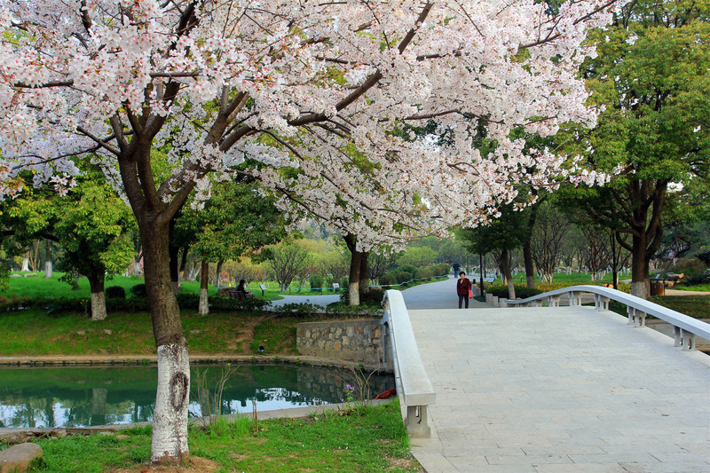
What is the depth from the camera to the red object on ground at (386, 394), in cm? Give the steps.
Edges: (374, 399), (396, 391)
True size parallel to the image plane ≈ 40.2 cm
Apparent size = sqrt((396 - 374)^2 + (399 - 391)^2) = 23 px
Focal length ≈ 550 px
Depth = focal length * true size / apparent size = 550 * 40.2 / 23 = 961.3 cm
